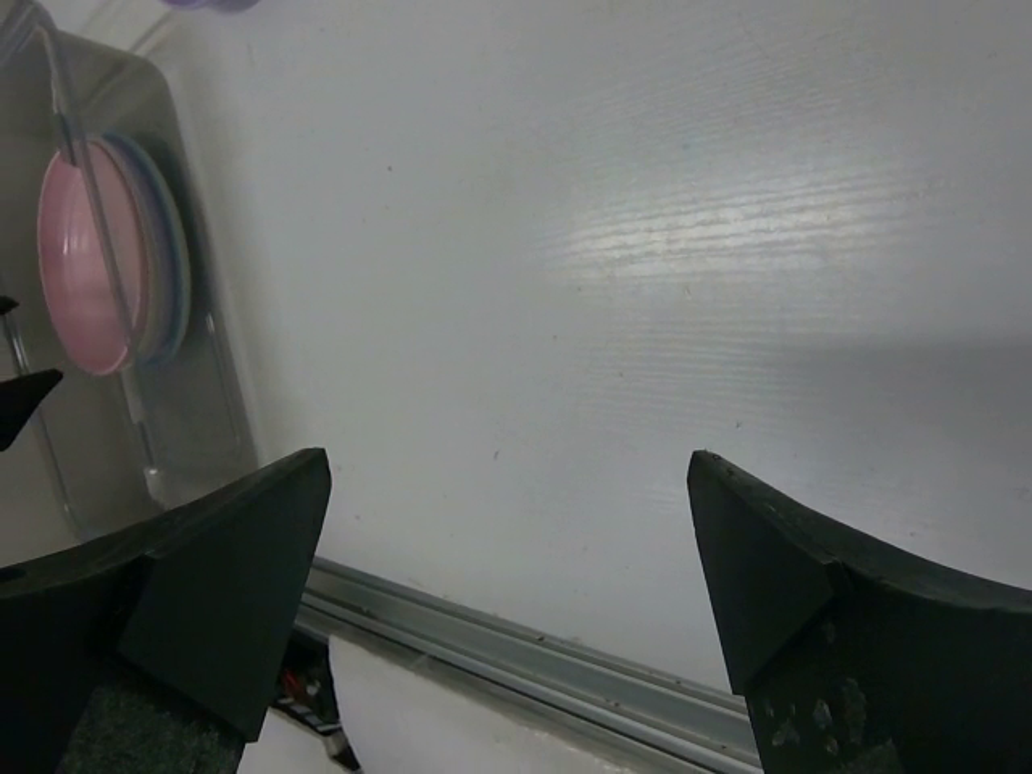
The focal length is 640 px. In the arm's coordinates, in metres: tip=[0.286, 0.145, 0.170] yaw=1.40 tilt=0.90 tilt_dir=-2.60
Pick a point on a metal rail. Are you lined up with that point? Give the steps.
Metal rail: at (697, 724)
Going straight down, the gripper lands at: (748, 363)
Gap right in the image ≈ -0.014 m
Gap up in the image ≈ -0.191 m
Image right, in the arm's axes = (cos(yaw), sin(yaw)) = (cos(1.40), sin(1.40)) = (0.170, 0.985)
Image up, in the arm's axes = (-sin(yaw), cos(yaw)) = (-0.985, 0.170)
Move = gap right × image right + gap up × image up = -0.014 × (0.170, 0.985) + (-0.191) × (-0.985, 0.170) = (0.186, -0.046) m
Goal = tip + move = (0.286, 0.145) + (0.186, -0.046) = (0.472, 0.099) m
Length of the move = √(0.186² + (-0.046)²) = 0.192 m
Lined up (within 0.02 m)? 0.192 ≥ 0.02, so no
